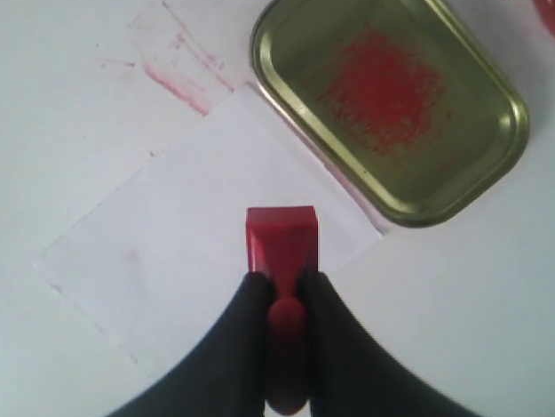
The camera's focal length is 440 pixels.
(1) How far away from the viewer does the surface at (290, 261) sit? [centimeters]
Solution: Roughly 11.2 cm from the viewpoint.
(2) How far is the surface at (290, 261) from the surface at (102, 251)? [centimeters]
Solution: Roughly 15.1 cm in a straight line.
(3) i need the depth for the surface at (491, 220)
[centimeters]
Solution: The camera is 23.1 cm from the surface at (491, 220).
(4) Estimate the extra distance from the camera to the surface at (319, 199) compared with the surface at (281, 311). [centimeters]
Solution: The surface at (319, 199) sits 12.6 cm further back.
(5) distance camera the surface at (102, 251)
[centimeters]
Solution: It's roughly 23.0 cm from the lens.
